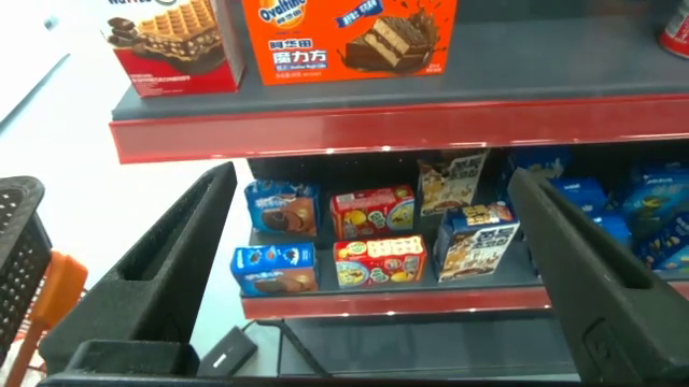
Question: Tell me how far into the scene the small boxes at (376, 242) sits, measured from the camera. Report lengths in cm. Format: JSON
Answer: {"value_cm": 58.4}

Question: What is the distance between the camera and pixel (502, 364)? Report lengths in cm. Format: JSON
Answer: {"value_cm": 88.3}

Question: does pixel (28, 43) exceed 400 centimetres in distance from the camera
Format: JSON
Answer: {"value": false}

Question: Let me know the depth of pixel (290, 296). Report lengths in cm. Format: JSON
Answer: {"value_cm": 60.7}

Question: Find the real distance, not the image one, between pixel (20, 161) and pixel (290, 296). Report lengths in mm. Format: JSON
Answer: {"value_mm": 1561}

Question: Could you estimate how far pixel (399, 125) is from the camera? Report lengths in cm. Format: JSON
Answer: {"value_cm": 30.4}

